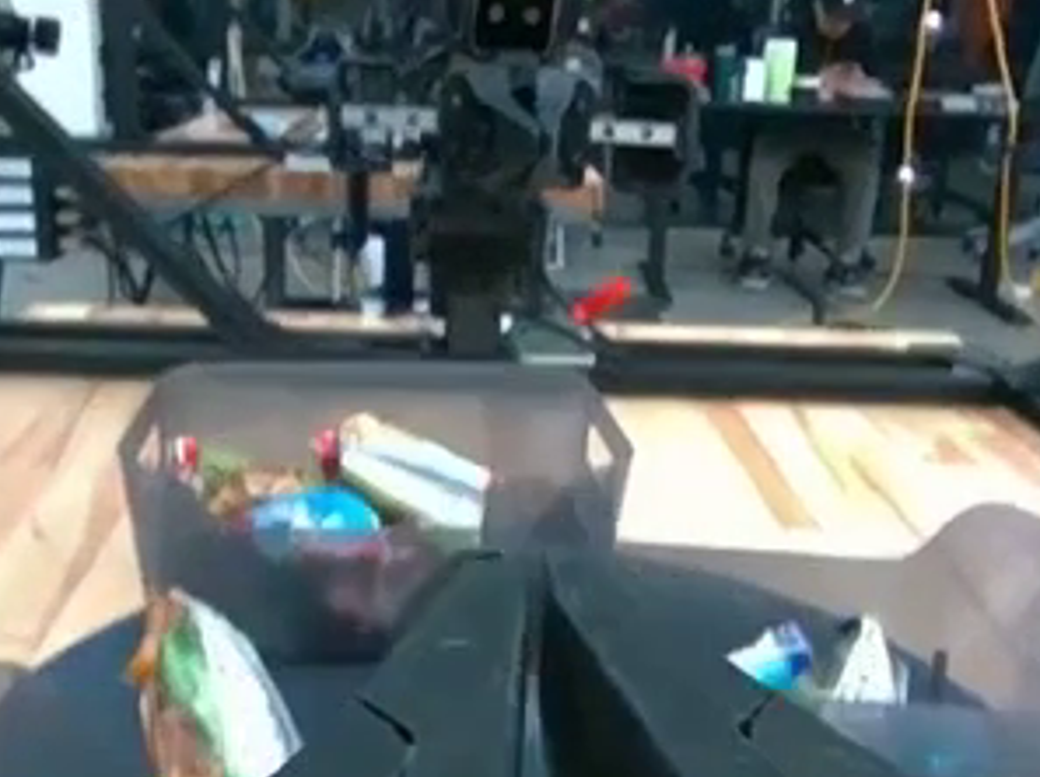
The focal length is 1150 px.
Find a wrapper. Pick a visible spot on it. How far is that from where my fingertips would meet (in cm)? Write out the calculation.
Where the fingertips would meet: pixel (552, 611), depth: about 10.9 cm
Wrapper: pixel (211, 708), depth: about 27.1 cm
Forward = object depth - fingertip depth = 27.1 - 10.9 = 16.2 cm
Right of the fingertips: about -6.5 cm
Down from the fingertips: about 5.1 cm
Straight-line distance = sqrt(forward^2 + right^2 + down^2) = sqrt(16.2^2 + (-6.5)^2 + 5.1^2) = 18.2 cm
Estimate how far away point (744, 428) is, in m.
0.72
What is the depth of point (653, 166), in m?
0.61
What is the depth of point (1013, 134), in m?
4.71
